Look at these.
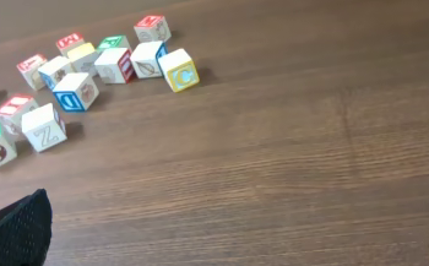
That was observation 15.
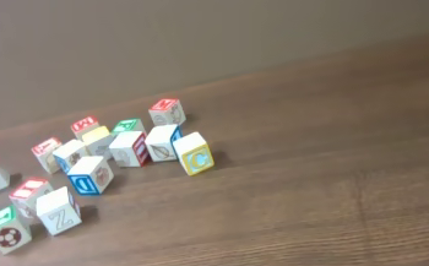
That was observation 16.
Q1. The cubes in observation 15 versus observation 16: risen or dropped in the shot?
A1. risen

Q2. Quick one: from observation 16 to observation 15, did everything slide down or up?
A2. up

